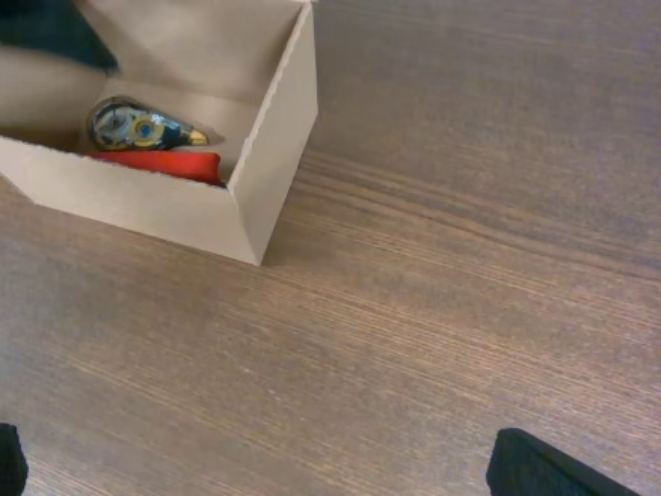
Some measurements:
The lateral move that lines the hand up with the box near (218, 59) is 31 millimetres to the left.
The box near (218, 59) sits 355 millimetres from the camera.
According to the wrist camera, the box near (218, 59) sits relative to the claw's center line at 63 millimetres up.
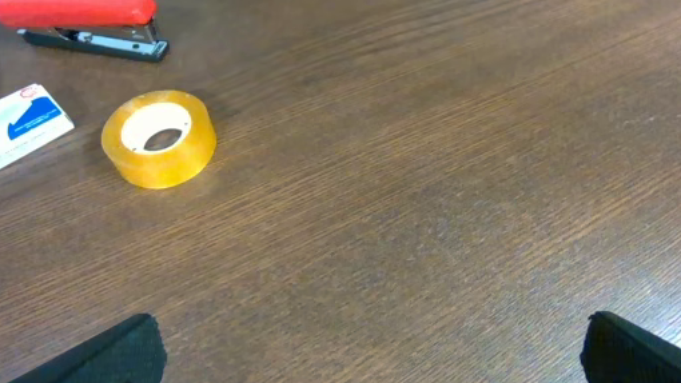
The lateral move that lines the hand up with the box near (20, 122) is 192 millimetres to the left.
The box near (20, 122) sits 231 millimetres from the camera.
